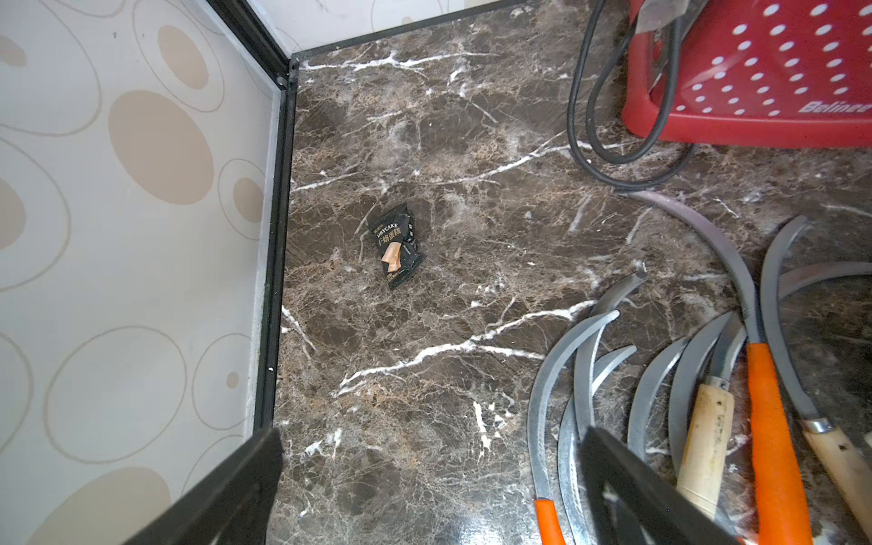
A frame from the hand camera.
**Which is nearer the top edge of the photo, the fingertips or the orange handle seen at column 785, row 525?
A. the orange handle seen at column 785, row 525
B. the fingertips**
B

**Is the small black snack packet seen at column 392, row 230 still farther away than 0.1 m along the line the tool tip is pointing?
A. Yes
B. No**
A

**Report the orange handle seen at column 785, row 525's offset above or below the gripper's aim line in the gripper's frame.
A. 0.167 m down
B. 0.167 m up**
A

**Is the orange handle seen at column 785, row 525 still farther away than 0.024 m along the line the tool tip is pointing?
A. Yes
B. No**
A

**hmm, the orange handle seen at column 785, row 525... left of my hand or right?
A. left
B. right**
B

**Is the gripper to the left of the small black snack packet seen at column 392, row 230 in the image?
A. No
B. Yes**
A

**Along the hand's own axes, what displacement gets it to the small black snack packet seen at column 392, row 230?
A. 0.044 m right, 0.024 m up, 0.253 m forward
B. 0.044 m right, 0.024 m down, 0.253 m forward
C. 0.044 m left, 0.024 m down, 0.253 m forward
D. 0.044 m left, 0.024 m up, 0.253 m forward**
C

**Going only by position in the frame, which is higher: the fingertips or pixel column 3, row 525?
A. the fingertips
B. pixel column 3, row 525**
A

